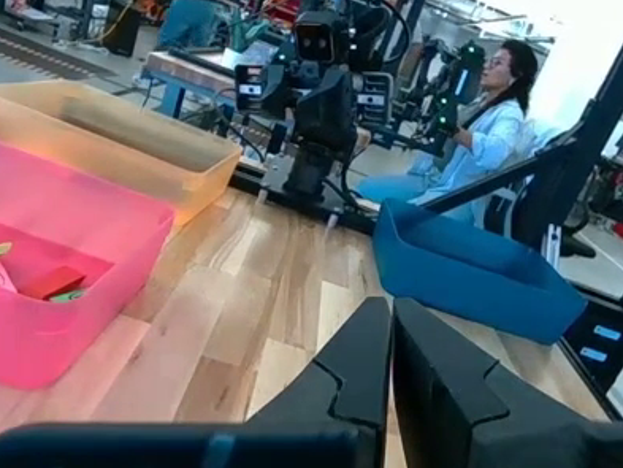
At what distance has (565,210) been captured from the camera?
0.726 m

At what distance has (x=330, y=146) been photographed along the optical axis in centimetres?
73.6

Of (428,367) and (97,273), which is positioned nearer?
(428,367)

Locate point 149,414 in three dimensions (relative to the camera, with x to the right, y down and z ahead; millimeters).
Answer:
(-99, 111, 323)

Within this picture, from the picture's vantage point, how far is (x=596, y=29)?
12.255ft

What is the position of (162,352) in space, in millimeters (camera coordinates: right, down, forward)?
(-107, 86, 379)

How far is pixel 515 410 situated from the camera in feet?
0.196

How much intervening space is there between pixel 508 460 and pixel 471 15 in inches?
172.43

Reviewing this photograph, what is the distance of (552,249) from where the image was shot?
72.8 centimetres

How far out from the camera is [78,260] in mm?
451

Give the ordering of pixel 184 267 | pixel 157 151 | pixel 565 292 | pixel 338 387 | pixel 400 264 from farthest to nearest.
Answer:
pixel 157 151, pixel 565 292, pixel 400 264, pixel 184 267, pixel 338 387

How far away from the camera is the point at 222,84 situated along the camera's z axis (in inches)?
69.11

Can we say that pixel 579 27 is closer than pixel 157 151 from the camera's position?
No

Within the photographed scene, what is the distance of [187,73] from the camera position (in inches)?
69.51

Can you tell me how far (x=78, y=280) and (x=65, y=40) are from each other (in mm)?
5232

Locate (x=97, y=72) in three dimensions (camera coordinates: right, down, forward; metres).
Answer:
(-1.745, -1.328, 4.341)

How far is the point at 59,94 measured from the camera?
0.708 m

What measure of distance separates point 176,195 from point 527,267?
0.504 meters

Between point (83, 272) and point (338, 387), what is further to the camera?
point (83, 272)

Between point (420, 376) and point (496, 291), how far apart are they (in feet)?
1.800

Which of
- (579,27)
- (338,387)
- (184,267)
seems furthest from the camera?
(579,27)

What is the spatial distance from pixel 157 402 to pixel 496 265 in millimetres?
575

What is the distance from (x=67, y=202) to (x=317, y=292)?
0.250 meters
